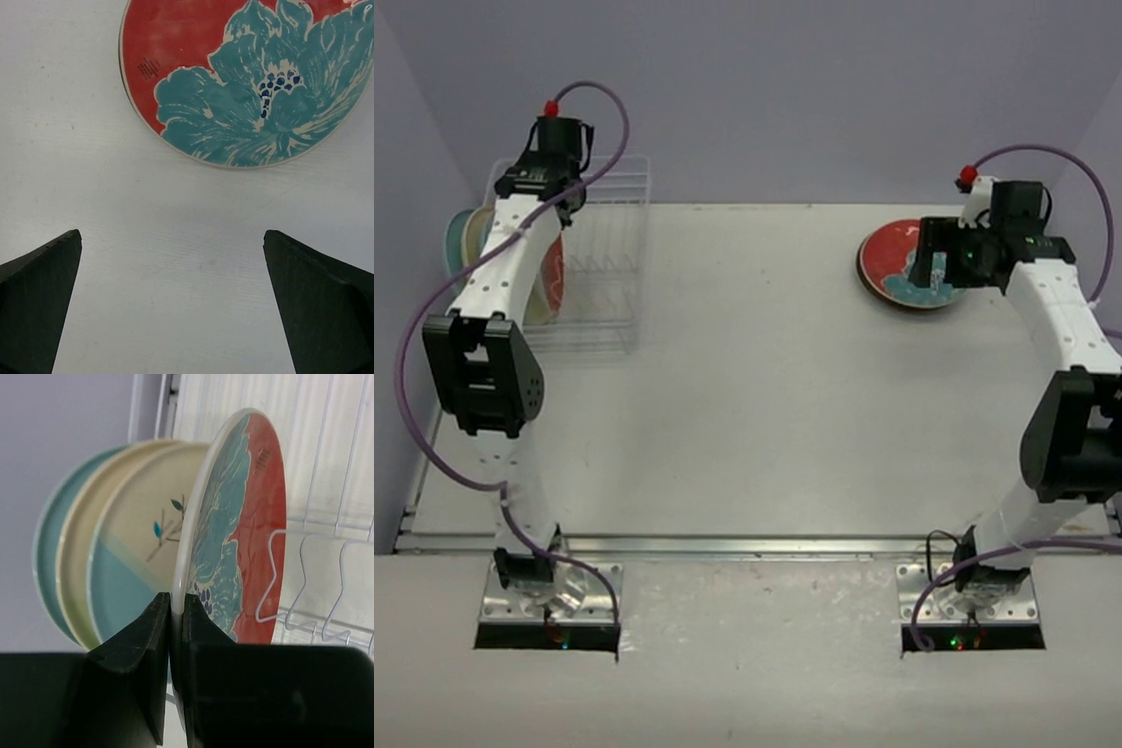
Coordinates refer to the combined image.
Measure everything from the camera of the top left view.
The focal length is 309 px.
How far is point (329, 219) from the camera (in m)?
0.303
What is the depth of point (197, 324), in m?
0.331
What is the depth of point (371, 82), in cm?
28.7
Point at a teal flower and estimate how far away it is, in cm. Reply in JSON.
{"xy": [249, 78], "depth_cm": 27.2}
